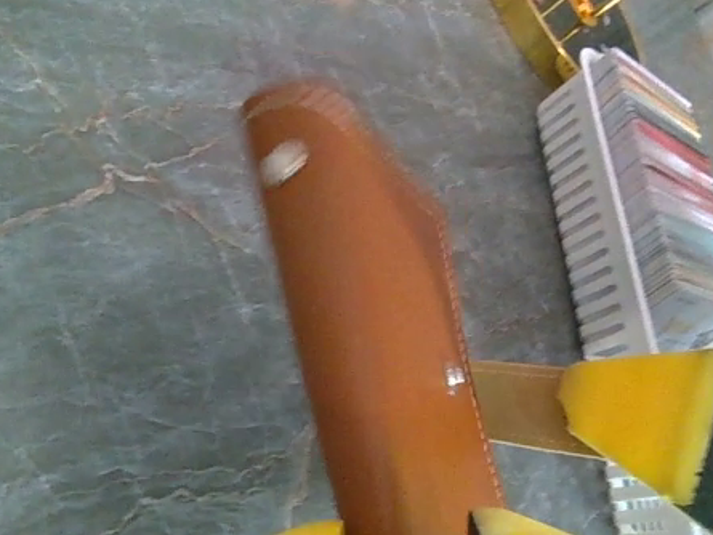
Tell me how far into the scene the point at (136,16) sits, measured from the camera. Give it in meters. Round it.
0.21 m.
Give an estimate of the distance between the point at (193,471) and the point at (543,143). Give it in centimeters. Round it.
27 cm.
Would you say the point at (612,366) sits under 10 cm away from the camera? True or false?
False.
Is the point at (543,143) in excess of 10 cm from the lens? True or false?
True.
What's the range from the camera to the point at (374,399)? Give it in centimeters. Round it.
9 cm.
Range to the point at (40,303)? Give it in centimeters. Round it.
16 cm.
